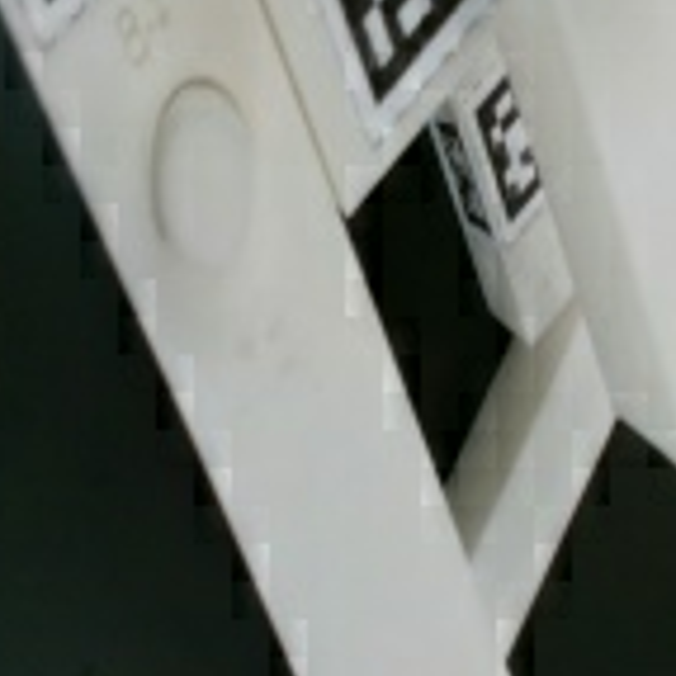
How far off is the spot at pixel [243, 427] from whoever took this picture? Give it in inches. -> approx. 4.6 inches
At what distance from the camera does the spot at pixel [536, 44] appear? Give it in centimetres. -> approx. 12.4 centimetres
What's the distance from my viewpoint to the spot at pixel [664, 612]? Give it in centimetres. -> approx. 25.1 centimetres
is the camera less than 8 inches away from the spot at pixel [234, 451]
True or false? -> true
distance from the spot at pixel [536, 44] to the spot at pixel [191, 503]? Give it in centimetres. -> approx. 13.4 centimetres
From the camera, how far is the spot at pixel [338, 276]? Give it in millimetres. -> approx. 117 millimetres
